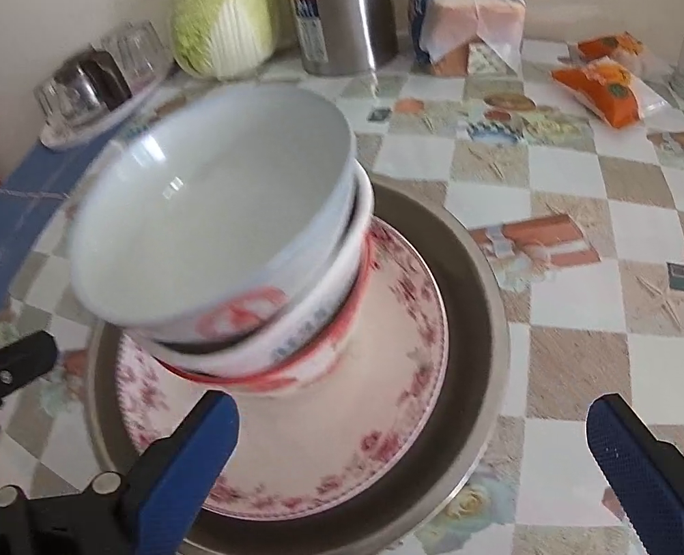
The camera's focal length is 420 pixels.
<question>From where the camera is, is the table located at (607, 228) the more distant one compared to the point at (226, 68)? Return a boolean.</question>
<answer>False</answer>
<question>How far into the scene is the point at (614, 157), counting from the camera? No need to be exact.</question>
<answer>12 inches.</answer>
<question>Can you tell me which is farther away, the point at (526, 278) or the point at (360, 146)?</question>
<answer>The point at (360, 146).</answer>
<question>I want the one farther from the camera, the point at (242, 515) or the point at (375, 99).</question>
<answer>The point at (375, 99).</answer>
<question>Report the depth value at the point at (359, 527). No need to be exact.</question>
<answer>6 inches.</answer>
